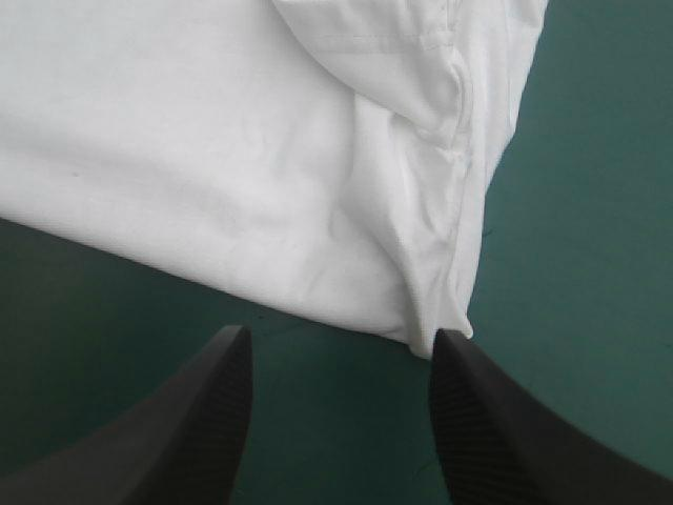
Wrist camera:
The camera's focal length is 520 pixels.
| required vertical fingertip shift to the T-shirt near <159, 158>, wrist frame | up by 0.7 in |
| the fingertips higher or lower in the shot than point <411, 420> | higher |
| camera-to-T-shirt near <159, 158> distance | 9.6 in |
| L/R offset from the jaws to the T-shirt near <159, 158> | left by 3.3 in |
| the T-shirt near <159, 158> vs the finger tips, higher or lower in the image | higher |
